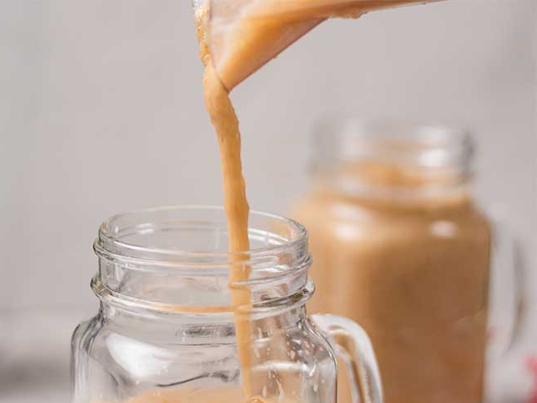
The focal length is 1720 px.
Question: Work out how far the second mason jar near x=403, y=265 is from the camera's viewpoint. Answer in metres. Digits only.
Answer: 0.670

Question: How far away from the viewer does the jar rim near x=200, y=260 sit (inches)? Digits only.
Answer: 20.3

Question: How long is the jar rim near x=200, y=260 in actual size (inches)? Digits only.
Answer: 2.6

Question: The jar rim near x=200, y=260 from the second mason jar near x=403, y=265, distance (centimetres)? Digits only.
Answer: 17.4

